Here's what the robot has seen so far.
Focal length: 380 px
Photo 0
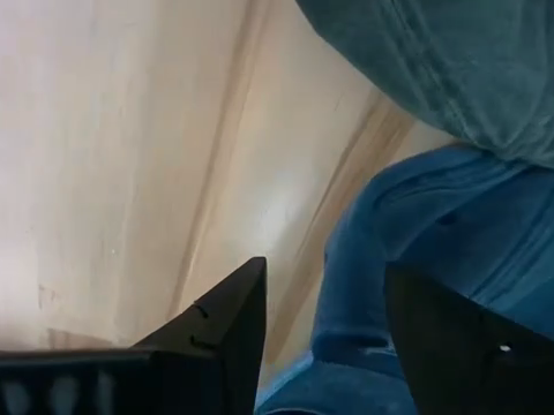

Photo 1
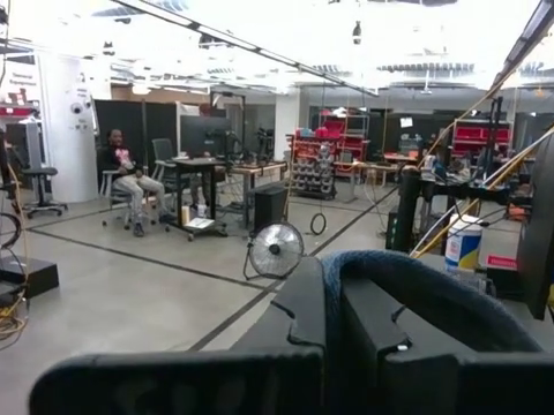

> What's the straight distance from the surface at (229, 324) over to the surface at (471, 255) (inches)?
79.6 inches
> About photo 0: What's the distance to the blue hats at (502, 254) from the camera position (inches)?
6.7 inches
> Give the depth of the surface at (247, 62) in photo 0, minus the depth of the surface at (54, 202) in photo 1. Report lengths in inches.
-215.6 inches
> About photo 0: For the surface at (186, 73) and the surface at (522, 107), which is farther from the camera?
The surface at (186, 73)
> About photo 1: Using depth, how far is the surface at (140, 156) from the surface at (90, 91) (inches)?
57.7 inches
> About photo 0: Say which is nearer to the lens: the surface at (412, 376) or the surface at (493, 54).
The surface at (412, 376)
